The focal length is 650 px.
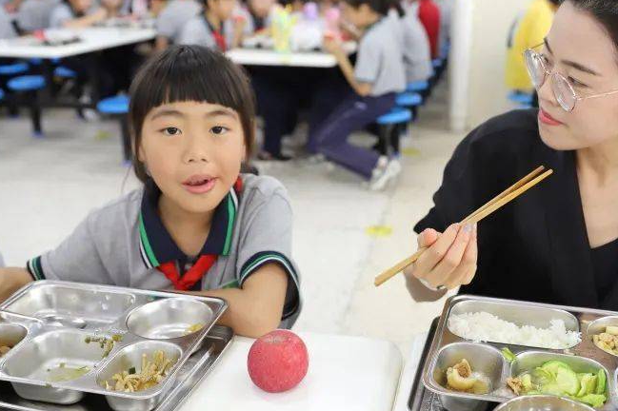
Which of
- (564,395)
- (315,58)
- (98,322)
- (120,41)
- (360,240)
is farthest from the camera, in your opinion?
(120,41)

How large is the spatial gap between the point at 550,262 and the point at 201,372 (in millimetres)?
776

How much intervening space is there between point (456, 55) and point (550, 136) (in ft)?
15.9

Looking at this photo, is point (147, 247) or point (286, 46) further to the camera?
point (286, 46)

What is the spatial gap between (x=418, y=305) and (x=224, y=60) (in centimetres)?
175

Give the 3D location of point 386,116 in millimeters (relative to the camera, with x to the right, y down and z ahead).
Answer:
(561, -642, 4666)

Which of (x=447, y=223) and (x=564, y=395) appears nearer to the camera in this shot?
(x=564, y=395)

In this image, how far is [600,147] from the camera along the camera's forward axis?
1.38 meters

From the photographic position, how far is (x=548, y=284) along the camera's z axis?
4.73 feet

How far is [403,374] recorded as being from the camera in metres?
1.08

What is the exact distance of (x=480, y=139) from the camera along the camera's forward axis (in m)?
1.47

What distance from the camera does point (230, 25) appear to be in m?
5.42

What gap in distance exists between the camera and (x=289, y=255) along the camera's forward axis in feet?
4.83

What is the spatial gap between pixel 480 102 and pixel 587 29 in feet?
16.4

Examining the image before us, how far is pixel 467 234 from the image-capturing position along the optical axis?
1.06m

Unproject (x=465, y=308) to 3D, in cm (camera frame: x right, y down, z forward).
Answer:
(29, 19, 119)

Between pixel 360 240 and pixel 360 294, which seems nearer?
pixel 360 294

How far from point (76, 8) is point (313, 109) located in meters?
3.08

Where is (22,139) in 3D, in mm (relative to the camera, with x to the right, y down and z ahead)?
(-2404, -564, 5860)

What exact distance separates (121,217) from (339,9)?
5230mm

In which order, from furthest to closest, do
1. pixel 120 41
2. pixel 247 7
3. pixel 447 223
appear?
pixel 247 7, pixel 120 41, pixel 447 223

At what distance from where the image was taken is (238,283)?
144 centimetres

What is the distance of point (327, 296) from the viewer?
120 inches
